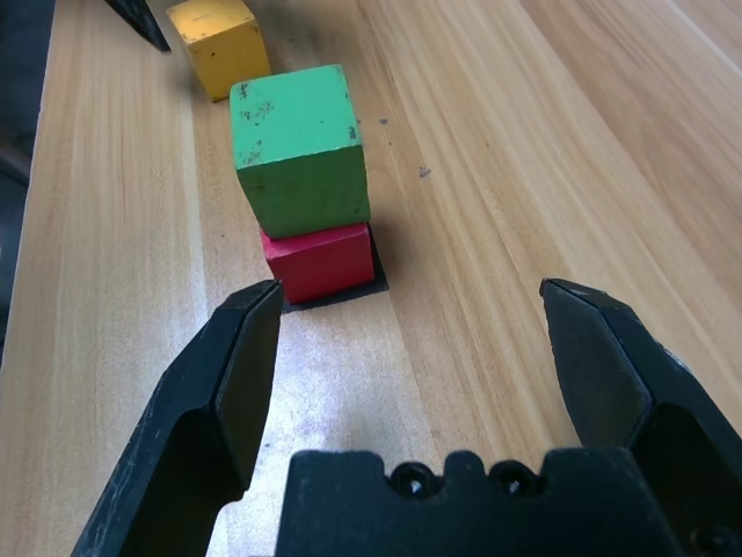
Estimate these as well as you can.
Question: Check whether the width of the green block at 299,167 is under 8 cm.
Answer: Yep.

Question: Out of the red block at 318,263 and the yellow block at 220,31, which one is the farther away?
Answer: The yellow block.

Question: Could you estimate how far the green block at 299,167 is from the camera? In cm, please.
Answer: 14.2 cm.

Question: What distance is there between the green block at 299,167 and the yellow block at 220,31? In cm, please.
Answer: 14.9 cm.

